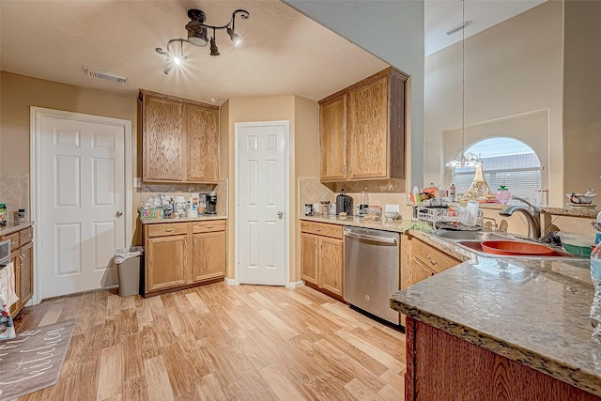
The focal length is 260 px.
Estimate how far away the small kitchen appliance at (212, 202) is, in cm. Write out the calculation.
Edges: (212, 191), (212, 214)
True span: about 32.3 cm
Apparent span = 214 - 191 = 23 px
Depth = focal length * true span / apparent span = 260 * 32.3 / 23 = 365.1 cm
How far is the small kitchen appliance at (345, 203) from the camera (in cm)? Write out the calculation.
Edges: (343, 188), (343, 212)
True span: about 32.0 cm
Apparent span = 212 - 188 = 24 px
Depth = focal length * true span / apparent span = 260 * 32.0 / 24 = 346.7 cm
